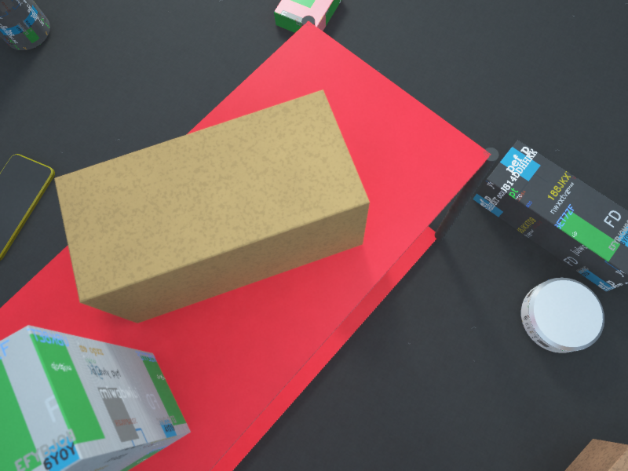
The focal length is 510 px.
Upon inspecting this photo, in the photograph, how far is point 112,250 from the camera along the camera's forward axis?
12.47 inches

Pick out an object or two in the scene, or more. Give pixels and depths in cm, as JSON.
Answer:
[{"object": "can", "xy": [563, 315], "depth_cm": 58.2}, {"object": "box", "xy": [213, 210], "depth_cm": 32.2}]

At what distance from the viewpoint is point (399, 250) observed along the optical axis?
0.41 meters

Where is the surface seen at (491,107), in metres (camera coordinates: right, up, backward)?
(0.246, 0.177, -0.705)

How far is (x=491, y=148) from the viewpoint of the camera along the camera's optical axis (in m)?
0.43

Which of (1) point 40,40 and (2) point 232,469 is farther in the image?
(1) point 40,40

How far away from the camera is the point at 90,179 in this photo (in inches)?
13.07

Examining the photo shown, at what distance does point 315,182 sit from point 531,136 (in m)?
0.48

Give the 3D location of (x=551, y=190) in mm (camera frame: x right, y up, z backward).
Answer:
(279, 53, -595)

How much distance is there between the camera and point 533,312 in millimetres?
585

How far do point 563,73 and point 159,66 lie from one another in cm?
58.2

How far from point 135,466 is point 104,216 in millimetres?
185

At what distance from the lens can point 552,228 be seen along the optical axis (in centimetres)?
59.2

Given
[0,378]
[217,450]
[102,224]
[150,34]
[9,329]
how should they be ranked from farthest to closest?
[150,34] → [9,329] → [217,450] → [102,224] → [0,378]

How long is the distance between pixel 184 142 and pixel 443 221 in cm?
35.2

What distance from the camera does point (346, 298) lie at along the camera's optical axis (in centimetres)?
39.7

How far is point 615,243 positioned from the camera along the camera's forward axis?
573 millimetres

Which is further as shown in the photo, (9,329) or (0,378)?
(9,329)
